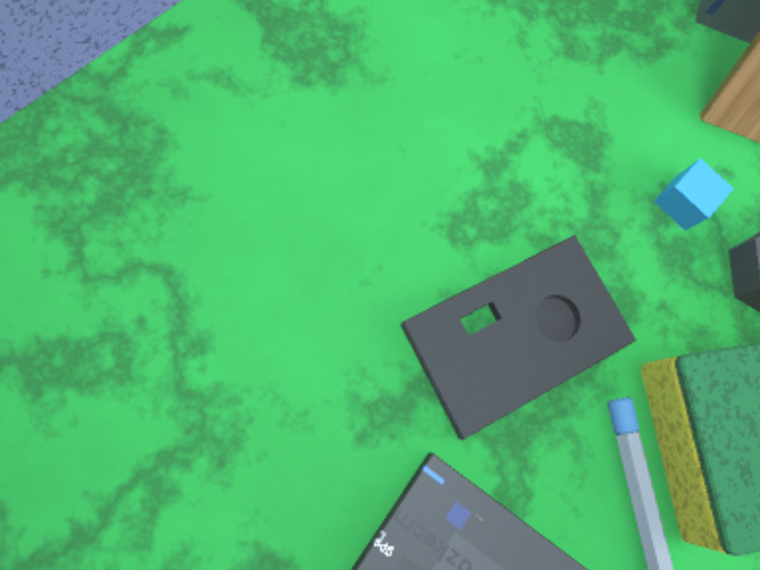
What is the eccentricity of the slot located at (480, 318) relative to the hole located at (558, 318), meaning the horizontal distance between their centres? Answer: About 0.03 metres.
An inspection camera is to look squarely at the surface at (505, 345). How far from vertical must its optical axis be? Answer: About 0 deg.
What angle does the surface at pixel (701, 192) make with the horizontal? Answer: About 1 deg.
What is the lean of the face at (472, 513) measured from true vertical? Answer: About 90 deg.
